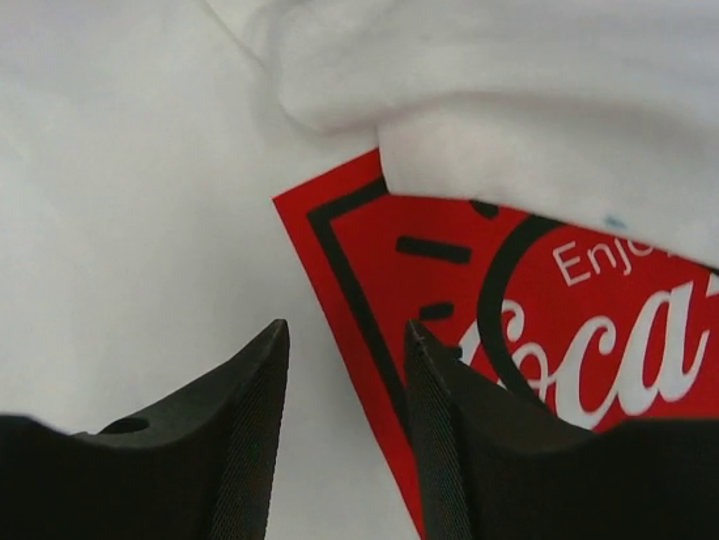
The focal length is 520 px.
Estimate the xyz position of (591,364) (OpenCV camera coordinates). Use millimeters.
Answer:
(79, 32, 175)

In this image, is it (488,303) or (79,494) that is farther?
(488,303)

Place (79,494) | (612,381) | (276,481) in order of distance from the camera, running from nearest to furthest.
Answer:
(79,494), (612,381), (276,481)

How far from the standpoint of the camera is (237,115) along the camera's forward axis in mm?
194

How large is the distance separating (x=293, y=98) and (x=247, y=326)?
88 millimetres

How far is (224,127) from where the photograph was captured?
196 mm

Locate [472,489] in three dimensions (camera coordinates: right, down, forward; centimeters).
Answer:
(1.4, 2.7, 6.3)

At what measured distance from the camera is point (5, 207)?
21.3cm

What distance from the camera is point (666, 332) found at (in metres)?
0.17

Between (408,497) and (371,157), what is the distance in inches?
4.91

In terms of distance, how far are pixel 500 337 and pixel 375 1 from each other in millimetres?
128

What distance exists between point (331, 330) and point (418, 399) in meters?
0.08

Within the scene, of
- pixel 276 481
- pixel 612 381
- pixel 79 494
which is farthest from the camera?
pixel 276 481

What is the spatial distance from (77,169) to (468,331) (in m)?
0.17

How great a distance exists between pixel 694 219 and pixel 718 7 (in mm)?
68

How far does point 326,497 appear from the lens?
194 millimetres

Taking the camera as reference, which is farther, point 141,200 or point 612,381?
point 141,200

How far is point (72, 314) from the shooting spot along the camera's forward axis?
0.688 feet

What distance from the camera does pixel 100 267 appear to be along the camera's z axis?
0.21 meters

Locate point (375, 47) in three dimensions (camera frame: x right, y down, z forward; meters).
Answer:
(0.006, -0.080, 0.184)

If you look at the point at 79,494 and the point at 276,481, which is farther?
the point at 276,481

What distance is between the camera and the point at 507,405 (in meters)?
0.09

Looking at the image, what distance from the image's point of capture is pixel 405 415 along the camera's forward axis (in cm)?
18.7
